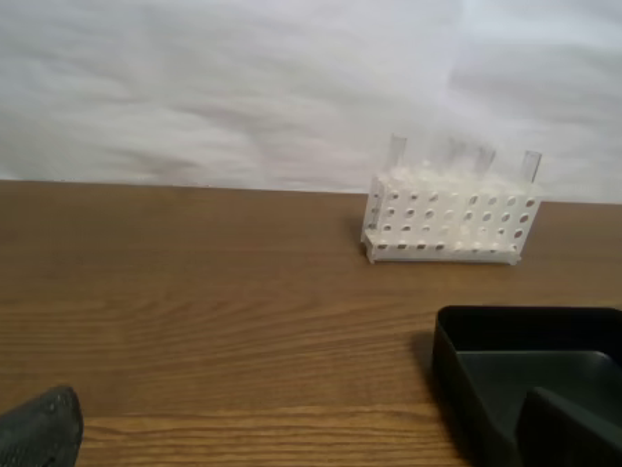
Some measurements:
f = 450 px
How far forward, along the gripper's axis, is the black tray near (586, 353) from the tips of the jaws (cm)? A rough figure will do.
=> 24 centimeters
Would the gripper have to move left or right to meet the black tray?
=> right
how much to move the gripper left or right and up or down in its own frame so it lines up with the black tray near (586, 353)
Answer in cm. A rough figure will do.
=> right: 25 centimeters and down: 18 centimeters
